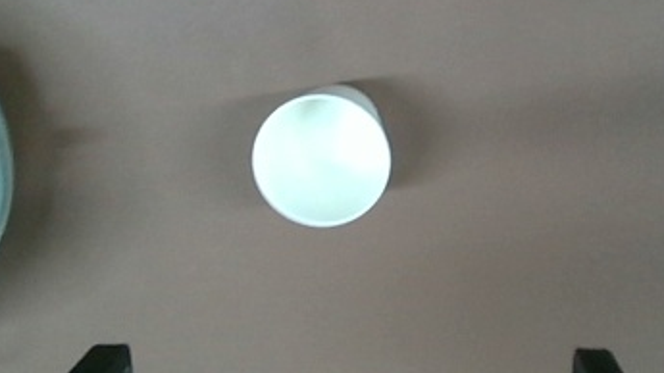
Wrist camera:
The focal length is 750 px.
the white cup seen at [301, 160], width
In centimeters, please. -> 7.9 centimetres.
